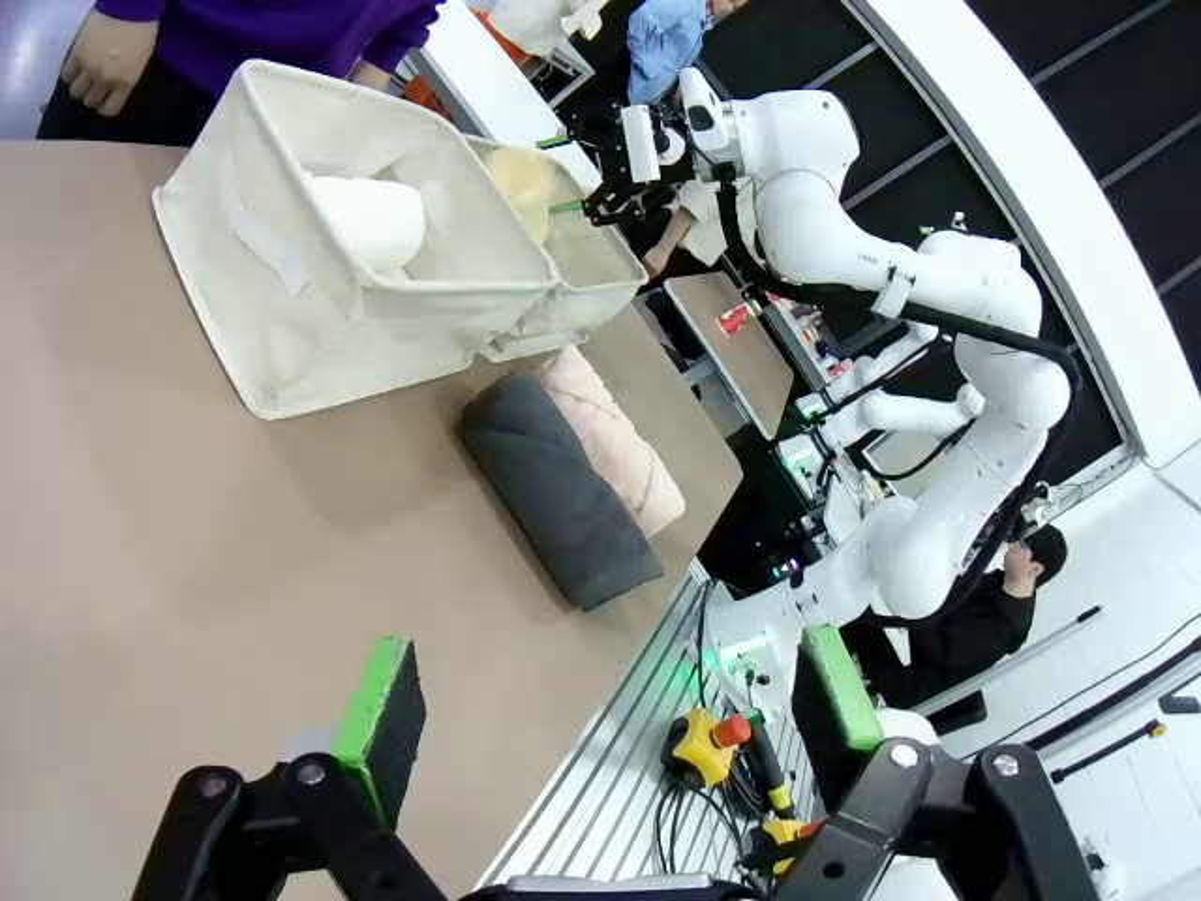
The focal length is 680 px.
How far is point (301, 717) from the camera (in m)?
0.33
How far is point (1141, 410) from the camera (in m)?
3.33
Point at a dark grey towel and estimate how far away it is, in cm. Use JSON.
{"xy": [573, 517], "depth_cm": 55.3}
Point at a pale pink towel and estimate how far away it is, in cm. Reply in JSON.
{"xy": [623, 458], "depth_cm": 69.2}
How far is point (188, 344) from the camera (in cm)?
39.4
